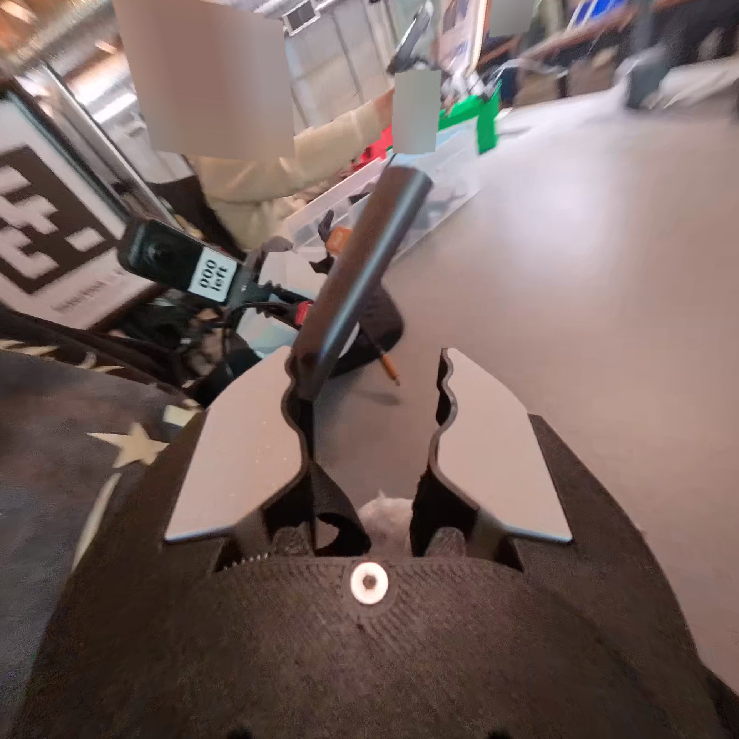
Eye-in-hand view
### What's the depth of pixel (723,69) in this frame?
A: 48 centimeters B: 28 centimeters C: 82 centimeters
A

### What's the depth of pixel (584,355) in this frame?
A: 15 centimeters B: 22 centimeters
B

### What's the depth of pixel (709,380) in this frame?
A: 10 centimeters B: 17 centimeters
B

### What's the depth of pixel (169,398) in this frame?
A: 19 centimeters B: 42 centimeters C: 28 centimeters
C

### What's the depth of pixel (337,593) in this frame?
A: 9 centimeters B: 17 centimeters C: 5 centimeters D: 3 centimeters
C

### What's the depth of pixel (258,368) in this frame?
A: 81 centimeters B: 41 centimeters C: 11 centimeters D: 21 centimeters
C

